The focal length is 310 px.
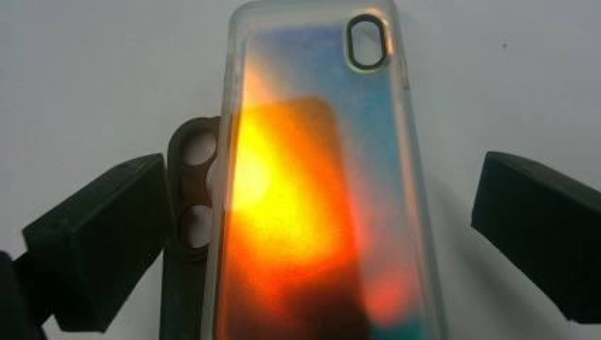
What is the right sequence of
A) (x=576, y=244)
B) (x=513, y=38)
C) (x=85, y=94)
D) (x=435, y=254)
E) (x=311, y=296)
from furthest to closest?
(x=85, y=94) → (x=513, y=38) → (x=435, y=254) → (x=311, y=296) → (x=576, y=244)

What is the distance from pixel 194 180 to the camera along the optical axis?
132 mm

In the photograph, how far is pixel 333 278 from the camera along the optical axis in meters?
0.094

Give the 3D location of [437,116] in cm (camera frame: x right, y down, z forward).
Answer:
(5.8, -2.2, 13.1)

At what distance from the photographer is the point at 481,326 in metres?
0.102

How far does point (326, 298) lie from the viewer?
3.55 inches

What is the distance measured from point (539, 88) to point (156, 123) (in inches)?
7.03

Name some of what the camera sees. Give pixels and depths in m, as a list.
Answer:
- iridescent phone case (319, 213): 0.117 m
- dark case (186, 234): 0.126 m

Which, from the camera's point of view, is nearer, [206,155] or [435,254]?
[435,254]

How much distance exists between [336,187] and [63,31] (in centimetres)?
22.4

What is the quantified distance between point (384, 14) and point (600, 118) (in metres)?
0.096

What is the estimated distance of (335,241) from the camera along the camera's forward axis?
0.112m

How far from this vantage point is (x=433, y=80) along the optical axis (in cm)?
13.7

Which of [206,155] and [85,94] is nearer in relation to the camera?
[206,155]

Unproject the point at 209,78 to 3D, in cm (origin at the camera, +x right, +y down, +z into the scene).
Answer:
(-4.9, -4.9, 16.6)

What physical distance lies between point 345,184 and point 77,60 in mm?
194

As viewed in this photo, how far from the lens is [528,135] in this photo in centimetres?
12.0

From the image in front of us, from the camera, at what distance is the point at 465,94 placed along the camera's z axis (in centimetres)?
13.1
